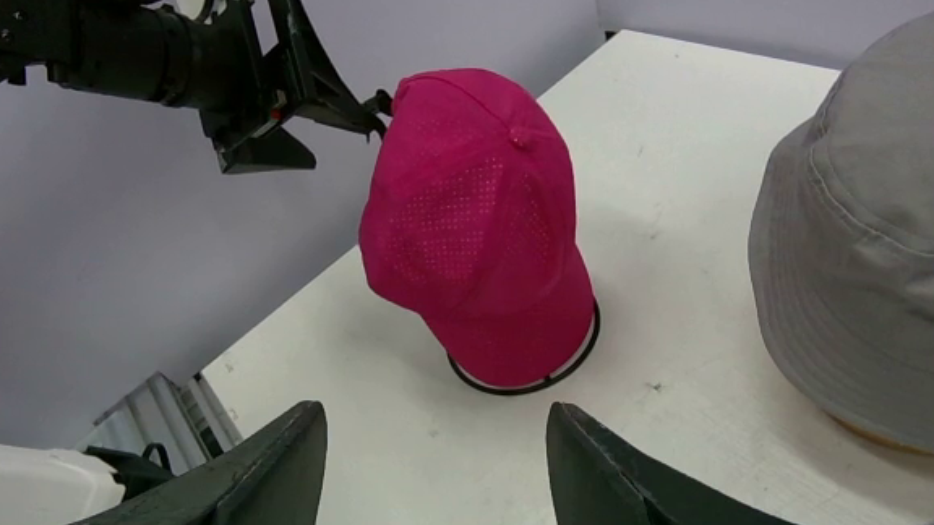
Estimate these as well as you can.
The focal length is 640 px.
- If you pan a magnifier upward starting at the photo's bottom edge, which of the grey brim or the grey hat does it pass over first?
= the grey brim
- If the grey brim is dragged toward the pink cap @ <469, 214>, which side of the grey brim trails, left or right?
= right
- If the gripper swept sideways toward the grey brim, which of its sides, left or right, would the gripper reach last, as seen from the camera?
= right
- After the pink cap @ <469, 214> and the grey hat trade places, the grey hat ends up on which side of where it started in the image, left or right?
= left
